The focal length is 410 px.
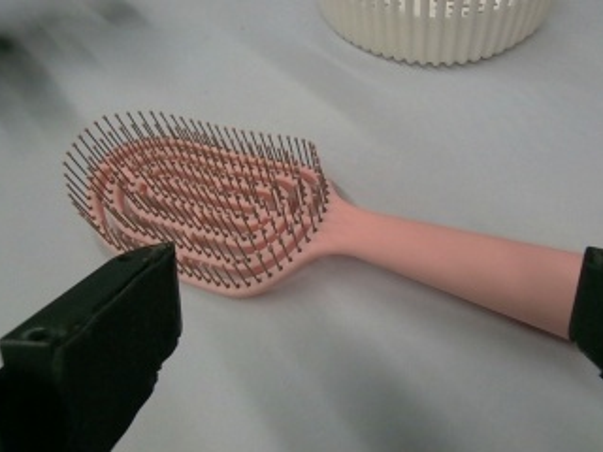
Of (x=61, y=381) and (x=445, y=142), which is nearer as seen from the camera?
(x=61, y=381)

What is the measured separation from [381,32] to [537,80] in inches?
3.42

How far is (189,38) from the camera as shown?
29.1 centimetres

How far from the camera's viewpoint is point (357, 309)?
16.0 cm

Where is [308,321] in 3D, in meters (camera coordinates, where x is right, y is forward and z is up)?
(0.003, 0.161, -0.037)

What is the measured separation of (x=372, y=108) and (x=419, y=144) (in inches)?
1.42

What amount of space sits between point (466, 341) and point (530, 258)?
37mm

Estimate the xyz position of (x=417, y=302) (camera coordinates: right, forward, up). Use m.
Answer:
(0.045, 0.156, -0.030)

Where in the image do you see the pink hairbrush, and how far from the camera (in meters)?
(245, 213), 0.181 meters

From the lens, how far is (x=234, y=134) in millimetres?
228

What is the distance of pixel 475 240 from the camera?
0.460 ft

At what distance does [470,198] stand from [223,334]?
0.391ft

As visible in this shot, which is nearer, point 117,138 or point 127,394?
point 127,394

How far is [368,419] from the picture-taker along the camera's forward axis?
13.8cm

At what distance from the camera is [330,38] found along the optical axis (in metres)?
0.258

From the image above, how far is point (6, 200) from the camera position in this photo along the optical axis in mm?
235

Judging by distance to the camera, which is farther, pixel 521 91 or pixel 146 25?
pixel 146 25

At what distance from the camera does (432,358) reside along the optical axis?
143 mm
